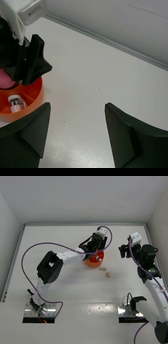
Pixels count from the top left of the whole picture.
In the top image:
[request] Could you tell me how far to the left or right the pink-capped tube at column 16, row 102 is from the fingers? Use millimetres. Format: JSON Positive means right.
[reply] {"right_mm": -142}
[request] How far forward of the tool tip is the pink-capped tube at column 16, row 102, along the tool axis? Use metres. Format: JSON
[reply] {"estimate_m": 0.097}
